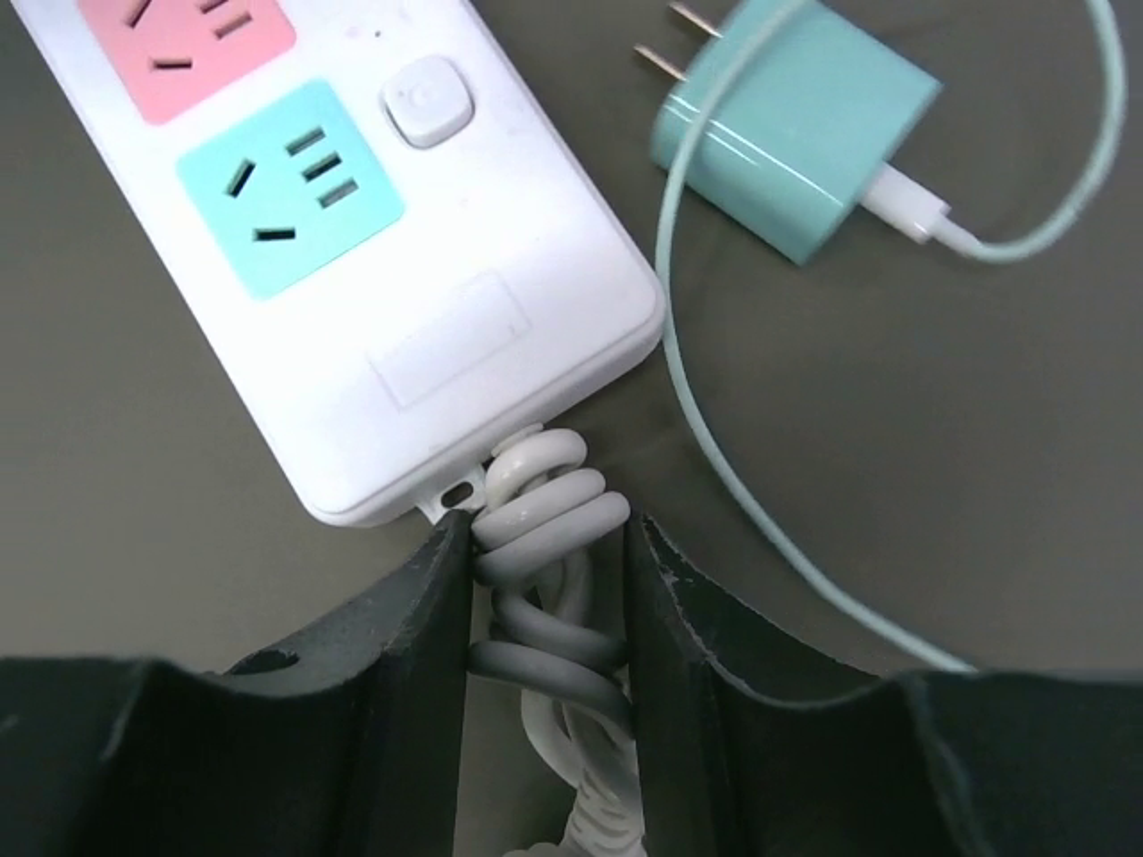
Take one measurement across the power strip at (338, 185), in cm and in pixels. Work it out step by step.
Real size ≈ 7.5 cm
Edges: (175, 280), (521, 80)
Apparent size = sqrt((521 - 175)^2 + (280 - 80)^2) = 400 px
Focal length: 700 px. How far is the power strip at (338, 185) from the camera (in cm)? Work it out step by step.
Distance = focal length * real size / apparent size = 700 * 7.5 / 400 = 13.1 cm
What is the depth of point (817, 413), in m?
0.158
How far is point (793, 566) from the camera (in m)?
0.154
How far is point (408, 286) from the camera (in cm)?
12.8
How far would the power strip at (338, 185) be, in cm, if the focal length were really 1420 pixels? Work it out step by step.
Distance = focal length * real size / apparent size = 1420 * 7.5 / 400 = 26.6 cm
